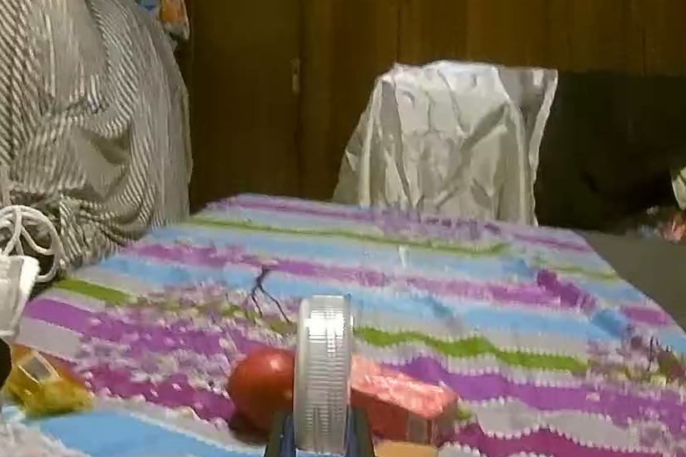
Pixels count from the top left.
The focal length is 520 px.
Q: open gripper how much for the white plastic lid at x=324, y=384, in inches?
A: 0.5
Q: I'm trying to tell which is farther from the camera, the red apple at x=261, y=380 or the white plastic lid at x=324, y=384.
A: red apple
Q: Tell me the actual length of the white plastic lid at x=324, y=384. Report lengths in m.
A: 0.036
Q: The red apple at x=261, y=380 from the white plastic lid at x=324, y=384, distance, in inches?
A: 11.3
